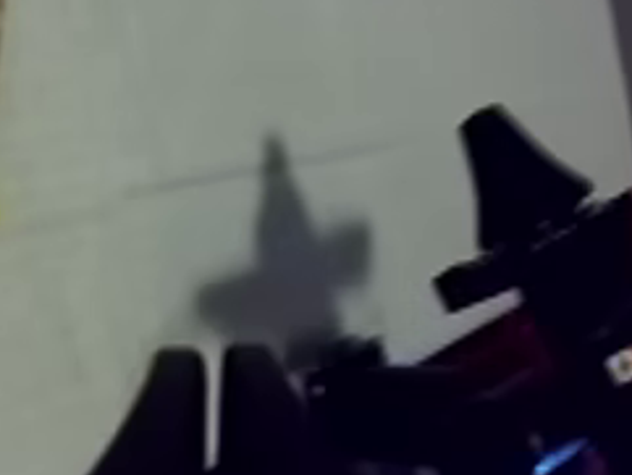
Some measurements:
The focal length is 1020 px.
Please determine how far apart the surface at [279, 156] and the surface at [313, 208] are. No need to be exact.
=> 0.05 m
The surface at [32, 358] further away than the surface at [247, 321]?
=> No
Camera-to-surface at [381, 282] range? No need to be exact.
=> 0.74 m
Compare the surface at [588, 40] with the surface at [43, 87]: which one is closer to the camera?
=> The surface at [43, 87]
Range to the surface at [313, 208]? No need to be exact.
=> 0.68 m
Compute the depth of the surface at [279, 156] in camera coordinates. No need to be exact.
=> 0.66 m
